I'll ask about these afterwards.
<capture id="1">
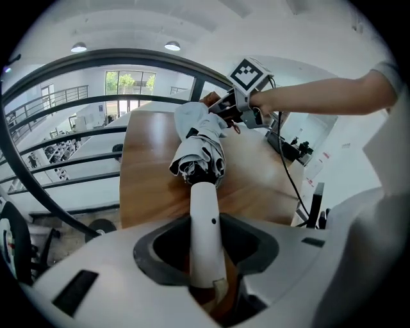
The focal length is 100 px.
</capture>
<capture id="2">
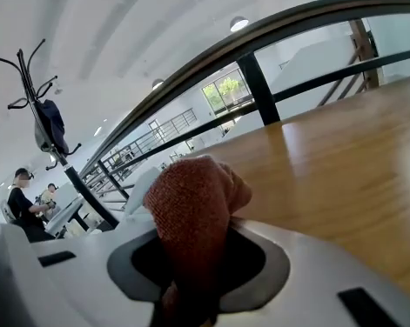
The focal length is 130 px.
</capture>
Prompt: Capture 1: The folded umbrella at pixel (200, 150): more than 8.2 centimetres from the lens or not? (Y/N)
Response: Y

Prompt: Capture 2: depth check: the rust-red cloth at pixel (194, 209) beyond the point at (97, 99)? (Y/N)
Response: N

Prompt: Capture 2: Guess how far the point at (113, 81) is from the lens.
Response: Approximately 391.1 centimetres.

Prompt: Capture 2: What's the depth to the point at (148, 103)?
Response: 50.5 centimetres from the camera.

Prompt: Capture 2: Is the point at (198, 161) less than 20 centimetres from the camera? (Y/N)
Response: Y

